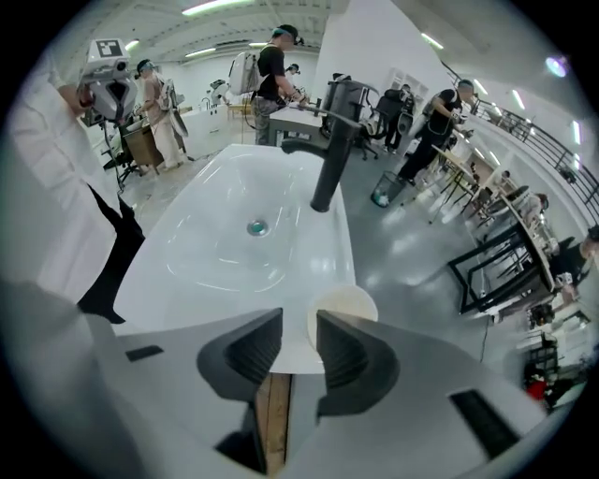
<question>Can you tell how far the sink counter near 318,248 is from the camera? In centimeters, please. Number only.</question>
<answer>26</answer>
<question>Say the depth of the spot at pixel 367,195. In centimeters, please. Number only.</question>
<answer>131</answer>
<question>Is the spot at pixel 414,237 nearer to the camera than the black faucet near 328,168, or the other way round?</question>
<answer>black faucet near 328,168</answer>
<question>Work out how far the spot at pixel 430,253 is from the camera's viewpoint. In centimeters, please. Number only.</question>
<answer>103</answer>
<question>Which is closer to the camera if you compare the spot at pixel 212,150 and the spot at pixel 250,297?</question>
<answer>spot at pixel 250,297</answer>
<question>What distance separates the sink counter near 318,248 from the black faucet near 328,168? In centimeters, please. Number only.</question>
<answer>15</answer>
